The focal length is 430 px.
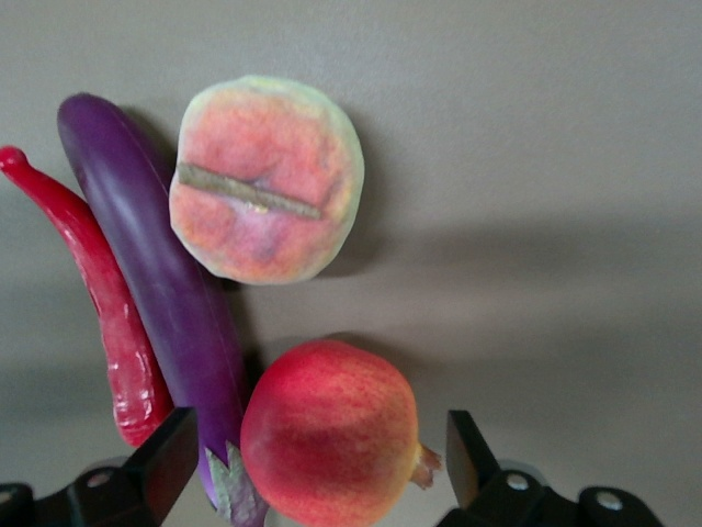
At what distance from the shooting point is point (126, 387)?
0.208 meters

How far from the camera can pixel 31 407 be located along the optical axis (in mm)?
257

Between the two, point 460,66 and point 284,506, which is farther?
point 460,66

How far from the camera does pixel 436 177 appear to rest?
195mm

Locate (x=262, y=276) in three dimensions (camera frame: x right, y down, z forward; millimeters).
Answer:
(-33, 4, 154)

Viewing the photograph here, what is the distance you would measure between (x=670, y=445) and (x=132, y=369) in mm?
262

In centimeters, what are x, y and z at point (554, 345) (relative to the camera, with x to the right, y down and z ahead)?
(9.5, 3.8, 20.1)

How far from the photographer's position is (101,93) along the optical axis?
21.1 cm

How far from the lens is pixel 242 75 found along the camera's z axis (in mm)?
199

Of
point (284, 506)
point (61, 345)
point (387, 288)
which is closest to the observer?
point (284, 506)

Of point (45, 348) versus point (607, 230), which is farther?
point (45, 348)

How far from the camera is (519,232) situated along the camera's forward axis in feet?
0.635

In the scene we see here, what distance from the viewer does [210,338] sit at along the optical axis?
0.191 meters

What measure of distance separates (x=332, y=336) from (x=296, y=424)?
6.6 cm

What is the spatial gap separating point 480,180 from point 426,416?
0.121m

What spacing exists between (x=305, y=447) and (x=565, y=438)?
0.135 m

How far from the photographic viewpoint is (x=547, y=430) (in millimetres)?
209

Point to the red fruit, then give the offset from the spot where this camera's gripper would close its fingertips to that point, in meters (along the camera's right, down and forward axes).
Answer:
(329, 433), offset (0.002, 0.002, -0.009)
